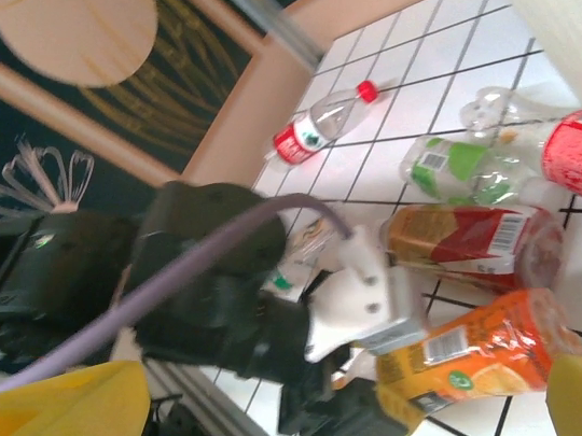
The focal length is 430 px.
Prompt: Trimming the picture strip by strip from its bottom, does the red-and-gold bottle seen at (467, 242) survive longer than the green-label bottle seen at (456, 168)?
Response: no

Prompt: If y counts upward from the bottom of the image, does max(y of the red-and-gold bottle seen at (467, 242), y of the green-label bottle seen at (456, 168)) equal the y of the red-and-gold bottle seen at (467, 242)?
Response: no

